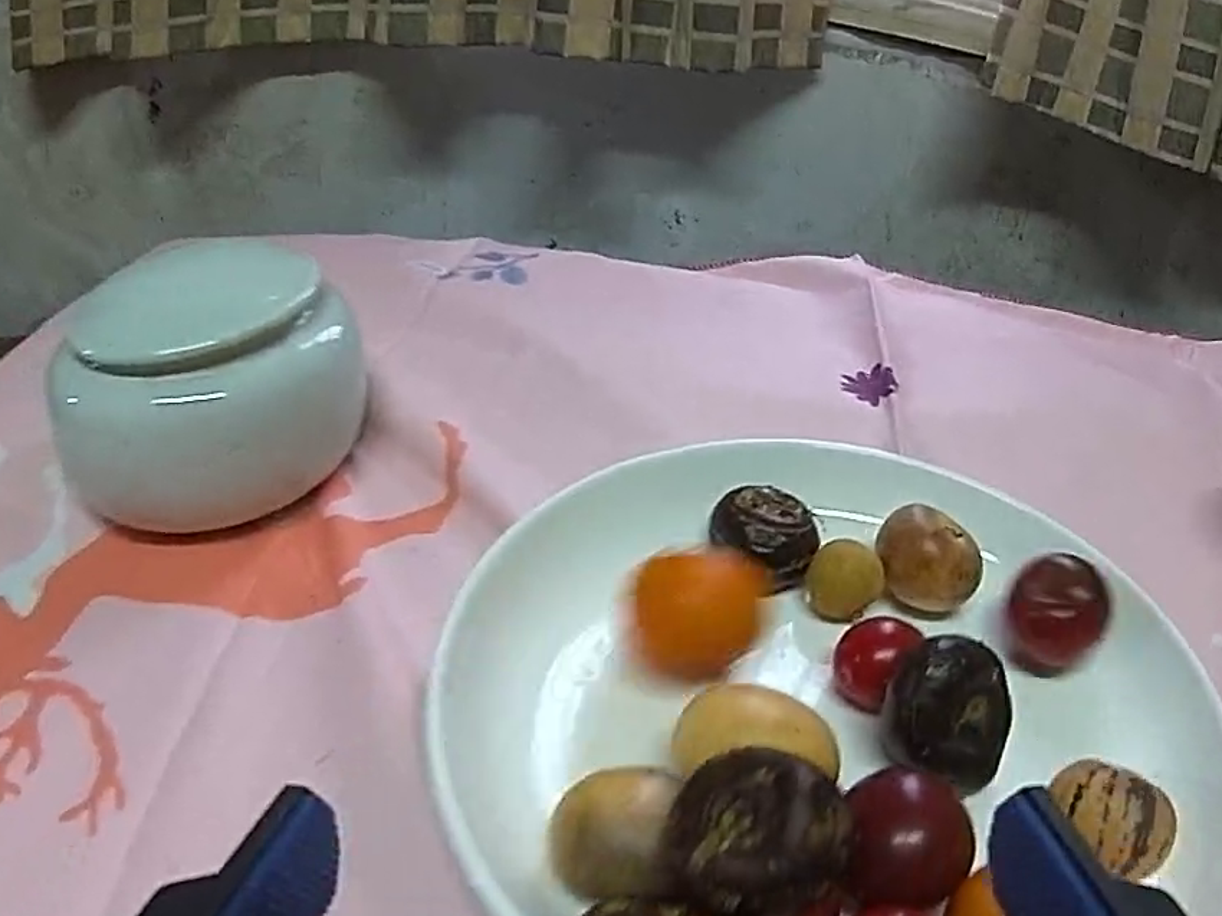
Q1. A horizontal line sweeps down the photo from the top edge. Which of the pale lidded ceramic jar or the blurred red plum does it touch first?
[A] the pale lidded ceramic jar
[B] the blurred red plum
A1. A

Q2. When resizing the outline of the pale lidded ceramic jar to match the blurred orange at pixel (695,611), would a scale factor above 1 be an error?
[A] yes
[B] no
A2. A

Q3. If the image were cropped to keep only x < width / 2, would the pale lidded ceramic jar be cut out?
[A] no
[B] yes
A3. A

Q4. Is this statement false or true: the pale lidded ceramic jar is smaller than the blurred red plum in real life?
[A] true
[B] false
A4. B

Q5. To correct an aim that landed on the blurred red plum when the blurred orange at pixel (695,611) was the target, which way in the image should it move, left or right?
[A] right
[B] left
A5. B

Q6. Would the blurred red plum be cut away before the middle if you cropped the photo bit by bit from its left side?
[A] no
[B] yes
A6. A

